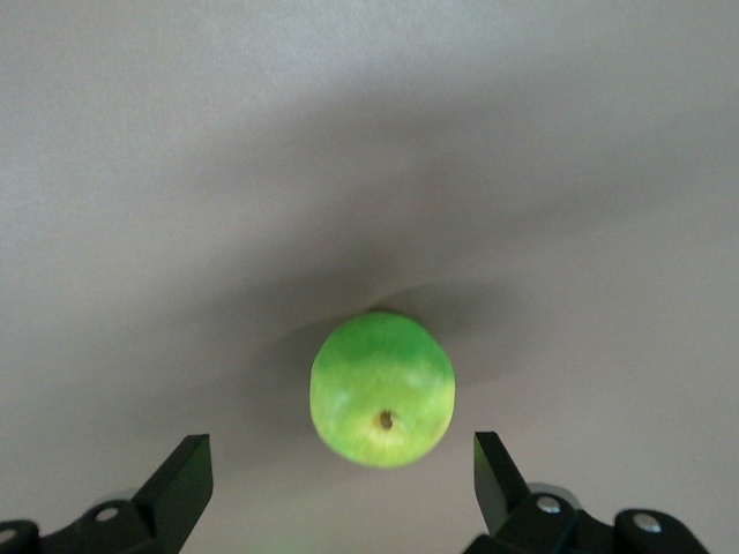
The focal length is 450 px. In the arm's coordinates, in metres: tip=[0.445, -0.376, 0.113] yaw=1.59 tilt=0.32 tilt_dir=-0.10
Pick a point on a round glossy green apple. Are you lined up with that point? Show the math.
Round glossy green apple: pixel (381, 375)
Going straight down, the gripper lands at: (359, 294)
Gap right in the picture ≈ 0.014 m
Gap up in the picture ≈ -0.014 m
Picture right, in the arm's axes = (cos(yaw), sin(yaw)) = (cos(1.59), sin(1.59)) = (-0.019, 1.000)
Picture up, in the arm's axes = (-sin(yaw), cos(yaw)) = (-1.000, -0.019)
Move = gap right * picture right + gap up * picture up = 0.014 * (-0.019, 1.000) + (-0.014) * (-1.000, -0.019) = (0.014, 0.014) m
Target = tip + move = (0.445, -0.376) + (0.014, 0.014) = (0.459, -0.362) m
Distance to move = sqrt(0.014^2 + 0.014^2) = 0.01980 m
Lined up (within 0.02 m)? 0.01980 < 0.02, so yes
